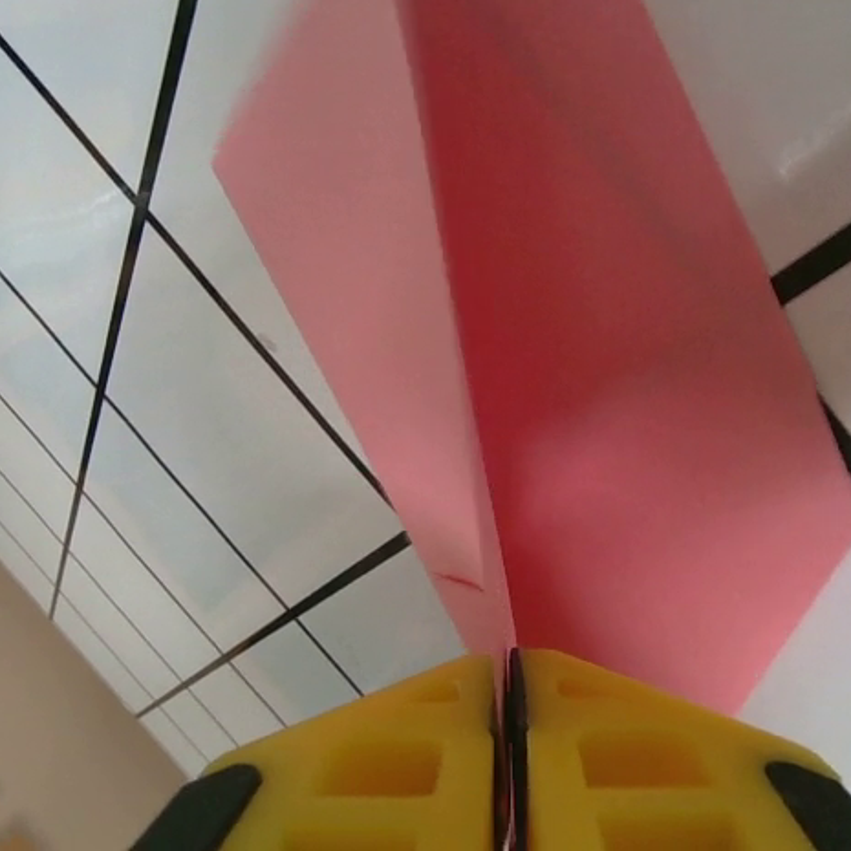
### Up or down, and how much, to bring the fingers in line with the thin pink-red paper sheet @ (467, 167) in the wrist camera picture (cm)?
5.8 centimeters up in the tool frame.

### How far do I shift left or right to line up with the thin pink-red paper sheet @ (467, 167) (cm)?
For the thin pink-red paper sheet @ (467, 167): 0.6 centimeters left.

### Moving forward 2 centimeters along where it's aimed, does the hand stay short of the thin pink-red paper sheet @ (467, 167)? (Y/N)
Y

